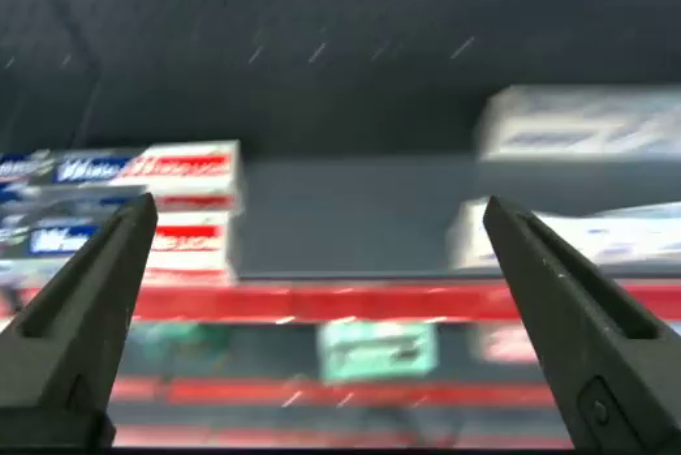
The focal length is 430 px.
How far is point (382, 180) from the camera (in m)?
0.417
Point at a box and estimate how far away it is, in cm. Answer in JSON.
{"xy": [547, 123], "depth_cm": 37.7}
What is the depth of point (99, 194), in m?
0.365
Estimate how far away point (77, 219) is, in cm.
35.1
